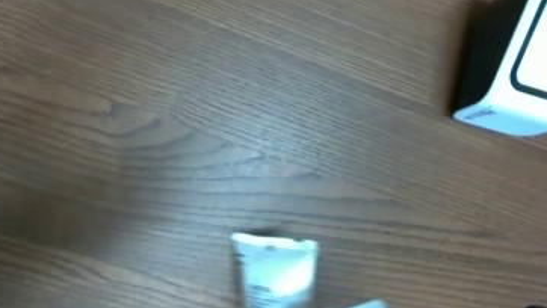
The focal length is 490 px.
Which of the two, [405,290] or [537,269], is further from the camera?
[537,269]

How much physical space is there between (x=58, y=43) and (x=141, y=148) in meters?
0.103

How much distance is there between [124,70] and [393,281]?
298 millimetres

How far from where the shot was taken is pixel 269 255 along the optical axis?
40.1 centimetres

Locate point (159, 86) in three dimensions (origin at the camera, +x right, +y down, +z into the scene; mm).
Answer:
(-93, -54, 393)

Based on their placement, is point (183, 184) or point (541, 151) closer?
point (183, 184)

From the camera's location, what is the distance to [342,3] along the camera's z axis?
437 millimetres

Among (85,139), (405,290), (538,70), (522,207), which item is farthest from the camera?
(522,207)

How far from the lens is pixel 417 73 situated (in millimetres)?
458

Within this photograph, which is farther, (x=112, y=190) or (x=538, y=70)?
(x=538, y=70)

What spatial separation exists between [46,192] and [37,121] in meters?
0.055

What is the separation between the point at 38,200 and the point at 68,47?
0.394 feet

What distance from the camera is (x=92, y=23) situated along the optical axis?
379 millimetres

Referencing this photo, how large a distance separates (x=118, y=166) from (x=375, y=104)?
0.751 feet

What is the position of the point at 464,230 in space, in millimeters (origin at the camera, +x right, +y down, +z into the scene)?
(179, 72, 471)

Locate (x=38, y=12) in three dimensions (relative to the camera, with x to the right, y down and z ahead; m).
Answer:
(-0.181, -0.108, 0.367)

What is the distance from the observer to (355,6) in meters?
0.441

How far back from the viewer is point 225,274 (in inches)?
15.99

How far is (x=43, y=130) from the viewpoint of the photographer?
1.205 feet

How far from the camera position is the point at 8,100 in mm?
361

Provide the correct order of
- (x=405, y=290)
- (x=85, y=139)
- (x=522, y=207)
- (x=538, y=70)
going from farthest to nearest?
(x=522, y=207)
(x=405, y=290)
(x=538, y=70)
(x=85, y=139)

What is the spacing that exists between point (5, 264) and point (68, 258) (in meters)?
0.046

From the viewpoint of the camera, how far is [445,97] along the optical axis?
46.5cm
